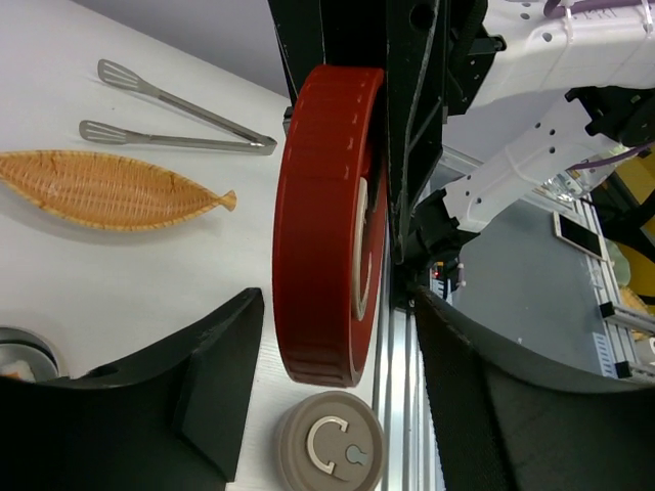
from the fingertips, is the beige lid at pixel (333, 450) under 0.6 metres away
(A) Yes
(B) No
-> (A) Yes
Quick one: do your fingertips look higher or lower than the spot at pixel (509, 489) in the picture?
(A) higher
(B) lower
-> (A) higher
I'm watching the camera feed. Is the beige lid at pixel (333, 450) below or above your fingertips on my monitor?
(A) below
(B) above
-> (A) below
